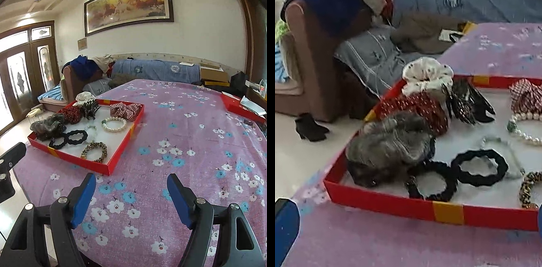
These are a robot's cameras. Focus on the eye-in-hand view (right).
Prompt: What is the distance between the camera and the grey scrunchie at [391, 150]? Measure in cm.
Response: 24.5 cm

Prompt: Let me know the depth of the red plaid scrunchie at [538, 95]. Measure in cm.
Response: 36.2 cm

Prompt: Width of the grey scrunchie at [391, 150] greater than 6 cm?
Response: yep

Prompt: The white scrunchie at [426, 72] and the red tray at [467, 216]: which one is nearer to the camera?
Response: the red tray

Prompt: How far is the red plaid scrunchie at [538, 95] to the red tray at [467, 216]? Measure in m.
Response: 0.218 m

